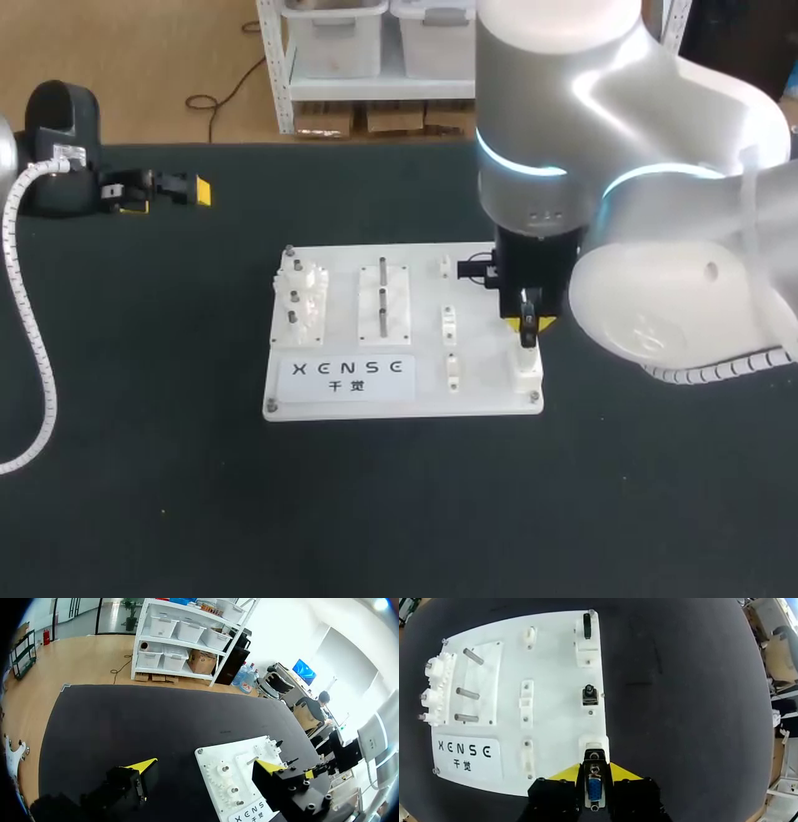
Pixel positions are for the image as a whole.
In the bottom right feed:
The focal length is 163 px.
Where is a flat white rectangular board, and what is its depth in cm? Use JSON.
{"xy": [557, 658], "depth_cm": 19.3}
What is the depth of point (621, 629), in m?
0.218
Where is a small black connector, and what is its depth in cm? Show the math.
Location: (589, 694)
Edges: (590, 684), (590, 705)
Span in the image = 705 - 684 = 21 px
Real span ≈ 2.2 cm
Depth = focal length × real span / span in the image = 163 × 2.2 / 21 = 17.1 cm
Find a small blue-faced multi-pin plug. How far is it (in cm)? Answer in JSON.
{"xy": [594, 787], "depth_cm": 9.7}
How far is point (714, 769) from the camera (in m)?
0.208
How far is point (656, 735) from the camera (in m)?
0.203
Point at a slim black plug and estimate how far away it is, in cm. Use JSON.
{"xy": [586, 625], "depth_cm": 15.7}
